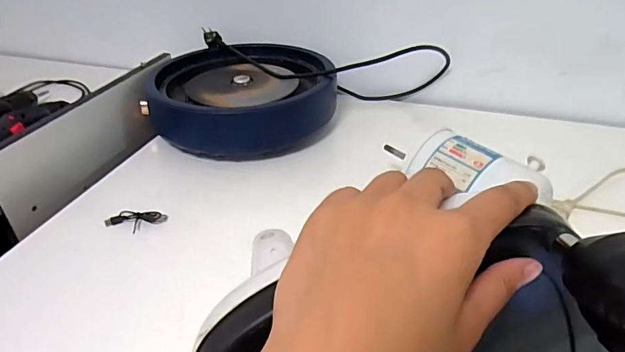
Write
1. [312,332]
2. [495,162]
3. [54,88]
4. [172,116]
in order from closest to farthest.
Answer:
[312,332]
[495,162]
[172,116]
[54,88]

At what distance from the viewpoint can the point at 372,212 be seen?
0.18 metres

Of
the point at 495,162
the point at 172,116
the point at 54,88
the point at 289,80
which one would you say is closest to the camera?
the point at 495,162

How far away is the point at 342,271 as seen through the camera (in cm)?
17.5

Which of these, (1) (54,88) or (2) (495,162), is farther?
(1) (54,88)

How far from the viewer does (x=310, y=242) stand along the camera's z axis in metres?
0.19

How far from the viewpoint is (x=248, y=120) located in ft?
1.98

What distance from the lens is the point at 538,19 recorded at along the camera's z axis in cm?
68.4

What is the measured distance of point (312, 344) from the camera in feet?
0.54

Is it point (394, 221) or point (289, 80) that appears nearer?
point (394, 221)

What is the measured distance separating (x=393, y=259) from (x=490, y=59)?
651 millimetres

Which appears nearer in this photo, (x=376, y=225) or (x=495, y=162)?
(x=376, y=225)

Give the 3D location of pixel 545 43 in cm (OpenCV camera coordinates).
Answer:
(35.1, -19.9, 69.2)

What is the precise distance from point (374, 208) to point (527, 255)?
0.09 meters

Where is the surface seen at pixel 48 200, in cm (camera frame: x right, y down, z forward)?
(-37.6, 3.5, 59.8)

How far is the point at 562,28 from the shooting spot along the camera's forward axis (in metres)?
0.68

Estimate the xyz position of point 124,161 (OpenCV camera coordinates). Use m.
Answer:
(-0.284, -0.022, 0.645)

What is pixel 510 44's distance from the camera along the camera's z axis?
71.0 cm

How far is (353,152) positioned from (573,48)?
0.36 metres

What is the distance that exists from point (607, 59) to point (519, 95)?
12.2cm

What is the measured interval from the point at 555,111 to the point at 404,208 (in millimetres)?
656

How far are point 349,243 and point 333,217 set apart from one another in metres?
0.02

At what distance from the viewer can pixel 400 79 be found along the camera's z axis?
2.550ft
